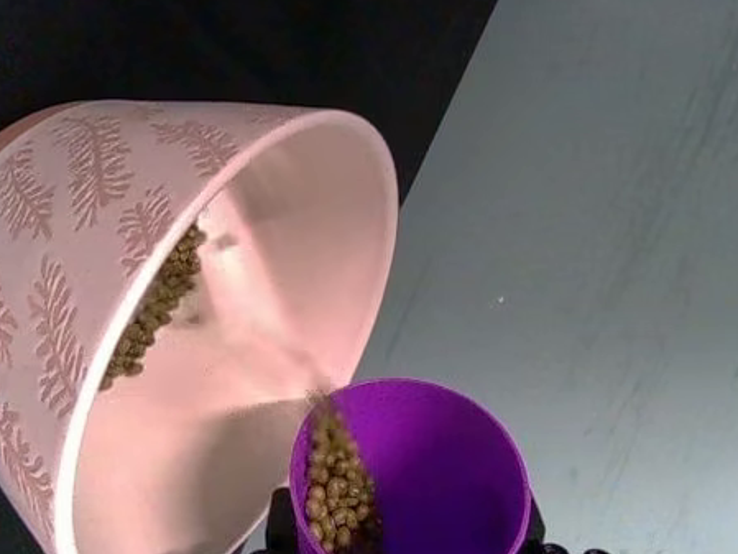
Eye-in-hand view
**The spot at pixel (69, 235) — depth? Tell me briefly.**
About 124 millimetres from the camera.

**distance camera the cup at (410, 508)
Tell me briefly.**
About 171 millimetres.

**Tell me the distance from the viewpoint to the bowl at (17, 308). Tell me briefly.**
Depth: 126 millimetres.

